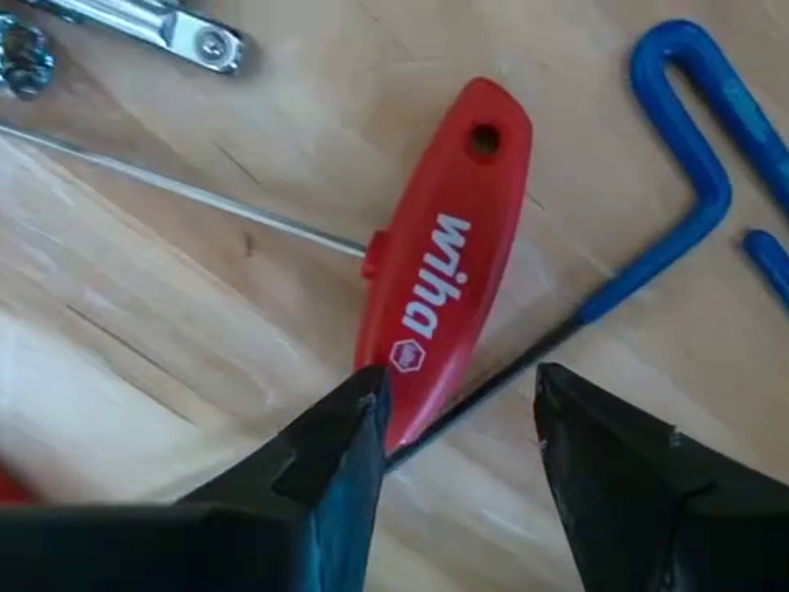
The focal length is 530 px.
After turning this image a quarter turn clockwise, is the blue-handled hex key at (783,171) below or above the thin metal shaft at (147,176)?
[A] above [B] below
[B]
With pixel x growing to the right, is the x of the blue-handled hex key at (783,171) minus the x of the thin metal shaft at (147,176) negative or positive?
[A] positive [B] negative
[A]
